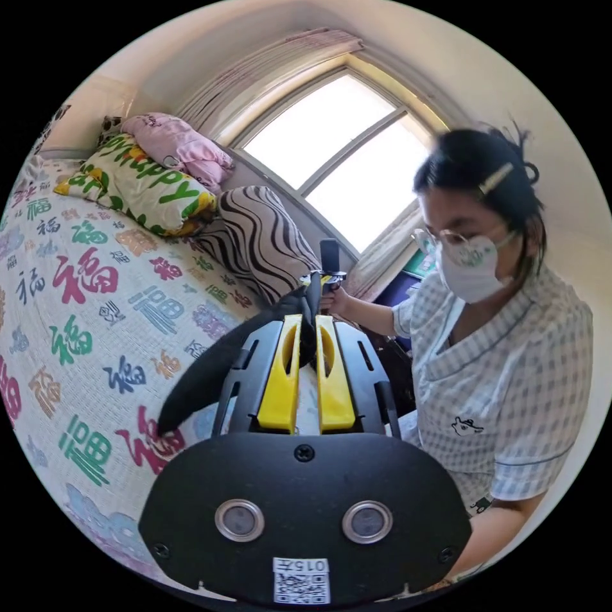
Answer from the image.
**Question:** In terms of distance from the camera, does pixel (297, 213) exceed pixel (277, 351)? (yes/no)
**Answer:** Yes.

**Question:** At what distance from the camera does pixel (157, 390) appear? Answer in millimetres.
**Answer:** 244

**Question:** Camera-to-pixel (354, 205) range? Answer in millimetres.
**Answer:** 1243

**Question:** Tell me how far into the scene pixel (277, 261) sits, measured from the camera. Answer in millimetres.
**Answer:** 715

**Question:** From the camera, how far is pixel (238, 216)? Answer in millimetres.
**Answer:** 692

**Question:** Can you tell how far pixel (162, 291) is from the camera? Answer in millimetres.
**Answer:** 422

